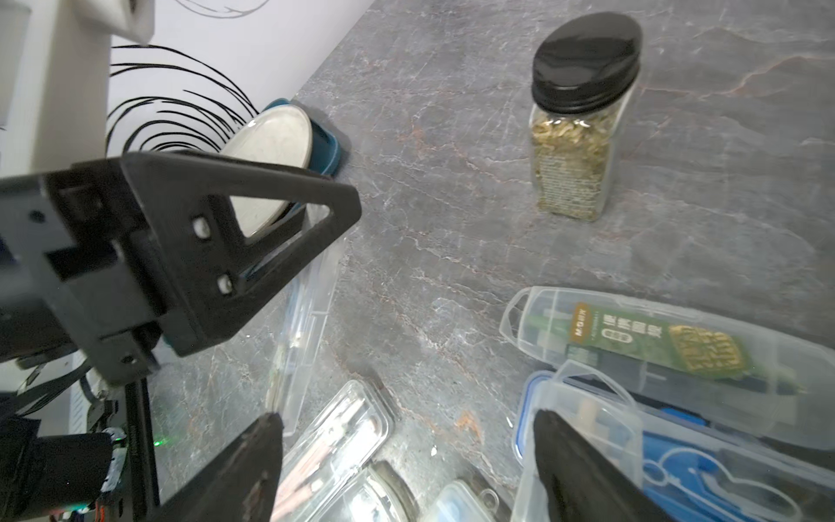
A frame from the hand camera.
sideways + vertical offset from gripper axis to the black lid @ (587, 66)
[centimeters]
7.4 centimeters right; 10.1 centimeters up
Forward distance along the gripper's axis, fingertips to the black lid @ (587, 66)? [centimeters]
8.1 centimeters
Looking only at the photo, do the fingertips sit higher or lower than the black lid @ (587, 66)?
lower
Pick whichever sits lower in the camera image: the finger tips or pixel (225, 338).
the finger tips
